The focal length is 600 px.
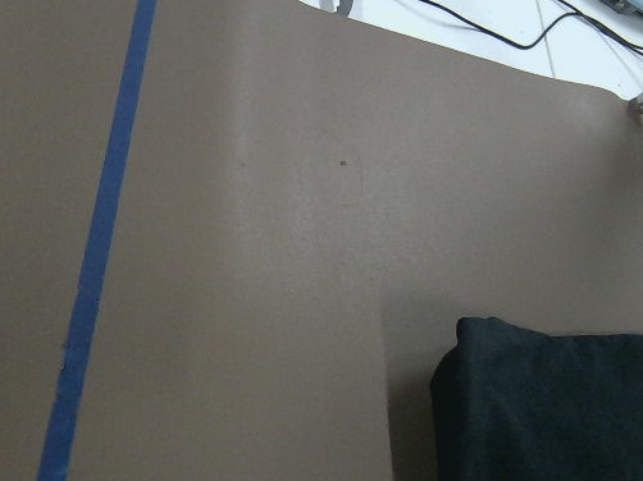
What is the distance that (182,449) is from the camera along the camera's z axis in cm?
24.9

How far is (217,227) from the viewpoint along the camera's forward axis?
296mm

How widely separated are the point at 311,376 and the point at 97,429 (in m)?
0.10

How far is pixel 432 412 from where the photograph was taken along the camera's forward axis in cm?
29.7

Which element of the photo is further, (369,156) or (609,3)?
(609,3)

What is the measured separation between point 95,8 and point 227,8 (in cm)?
7.5

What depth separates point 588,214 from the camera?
1.301 ft

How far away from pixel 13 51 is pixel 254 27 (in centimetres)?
13.3

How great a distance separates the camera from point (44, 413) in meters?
0.24

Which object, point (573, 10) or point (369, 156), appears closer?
point (369, 156)

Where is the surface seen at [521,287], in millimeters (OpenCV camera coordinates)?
(118, 28, 351)

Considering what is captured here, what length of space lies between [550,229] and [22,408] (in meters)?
0.31

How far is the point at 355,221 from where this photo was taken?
12.89 inches

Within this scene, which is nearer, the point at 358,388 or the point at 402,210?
the point at 358,388

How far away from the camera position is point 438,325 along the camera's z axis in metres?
0.32

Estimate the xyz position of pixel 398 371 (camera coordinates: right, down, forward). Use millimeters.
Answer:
(39, 66, 300)

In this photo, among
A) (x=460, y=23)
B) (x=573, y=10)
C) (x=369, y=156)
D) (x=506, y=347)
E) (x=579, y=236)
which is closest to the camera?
(x=506, y=347)

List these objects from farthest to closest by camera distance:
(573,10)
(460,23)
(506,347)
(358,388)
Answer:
(573,10) → (460,23) → (506,347) → (358,388)

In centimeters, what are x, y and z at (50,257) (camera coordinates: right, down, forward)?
(-11.8, 0.8, 26.2)

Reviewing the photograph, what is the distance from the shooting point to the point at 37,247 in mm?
262

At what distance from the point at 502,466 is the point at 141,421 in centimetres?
17.2

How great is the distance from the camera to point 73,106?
0.971 ft

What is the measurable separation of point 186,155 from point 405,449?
18.2 cm
